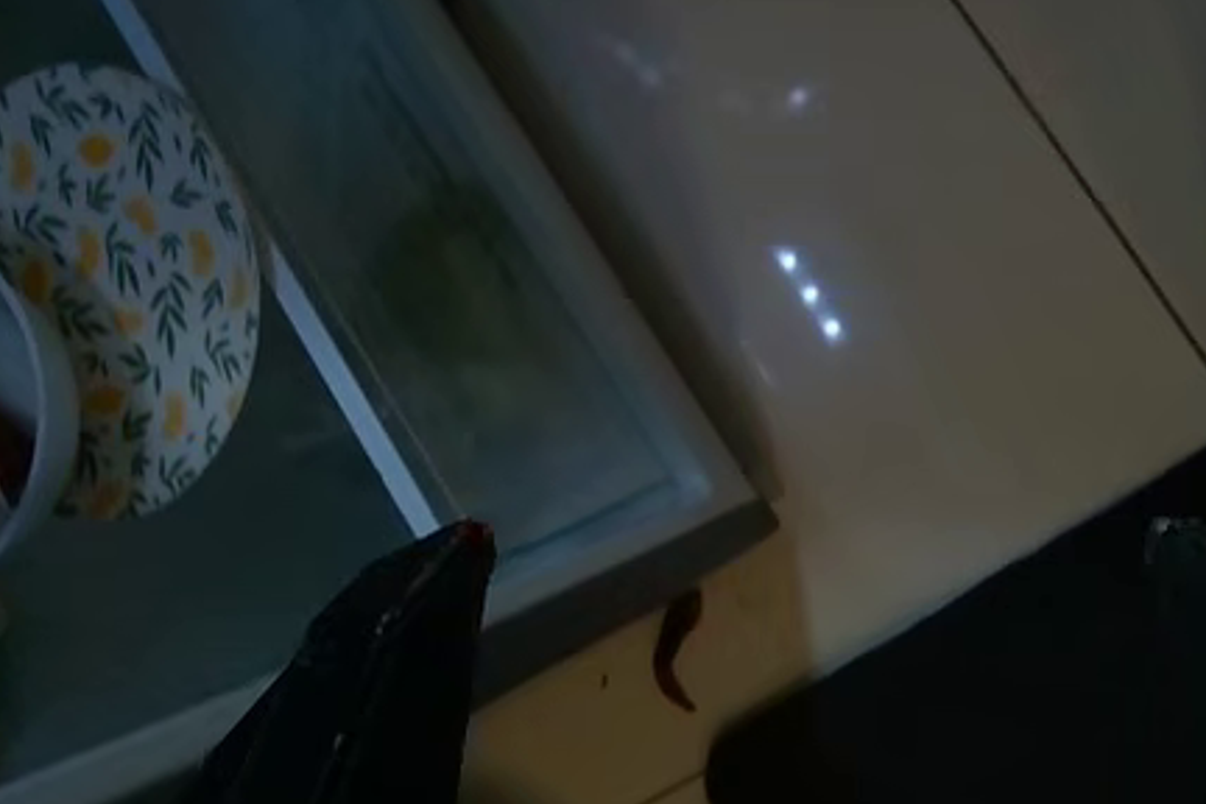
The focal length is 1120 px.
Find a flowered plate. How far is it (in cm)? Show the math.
Position in the image: (85, 180)
Edges: (26, 76), (203, 471)
Apparent size = √((203 − 26)² + (471 − 76)²) = 433 px
Real size ≈ 18.0 cm
Depth = focal length × real size ÷ apparent size = 1120 × 18.0 ÷ 433 = 46.6 cm
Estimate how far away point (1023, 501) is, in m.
0.666
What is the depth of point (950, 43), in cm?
66.0
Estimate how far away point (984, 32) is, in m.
0.654
